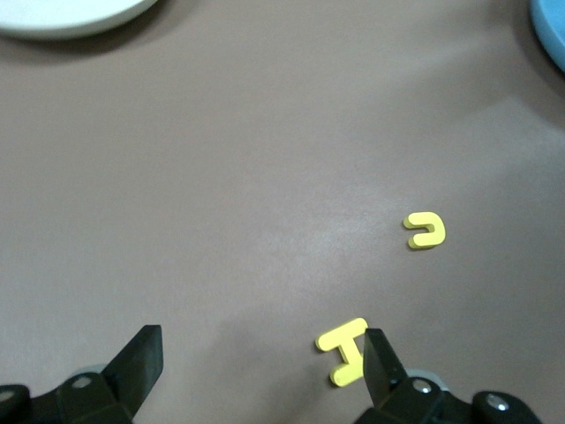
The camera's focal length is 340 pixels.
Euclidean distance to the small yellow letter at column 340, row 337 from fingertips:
56 millimetres
